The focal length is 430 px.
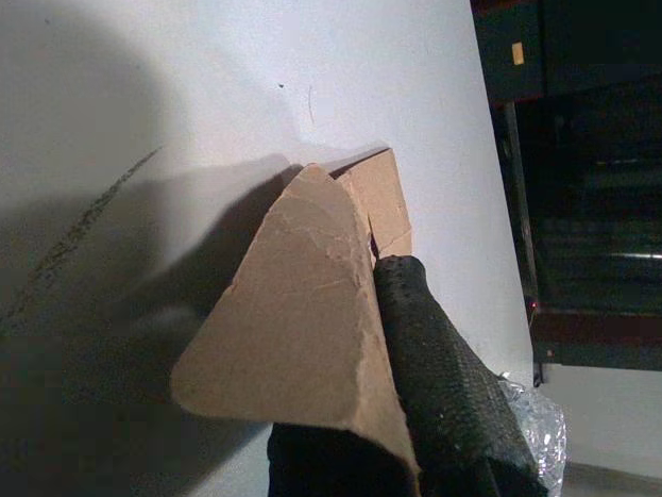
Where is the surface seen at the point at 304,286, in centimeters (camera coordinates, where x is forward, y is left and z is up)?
(6.3, 0.4, -0.6)

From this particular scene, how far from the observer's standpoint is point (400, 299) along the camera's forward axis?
69 millimetres

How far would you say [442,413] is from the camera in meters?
0.056

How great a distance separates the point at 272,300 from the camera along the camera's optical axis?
0.200 ft

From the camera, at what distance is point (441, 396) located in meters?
0.057

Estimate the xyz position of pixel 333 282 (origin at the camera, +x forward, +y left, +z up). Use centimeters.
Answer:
(6.5, 0.0, -0.5)

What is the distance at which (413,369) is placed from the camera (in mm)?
60

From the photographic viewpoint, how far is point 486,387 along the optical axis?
0.060 m

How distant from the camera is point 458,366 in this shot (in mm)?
60

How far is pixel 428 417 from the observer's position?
0.056m
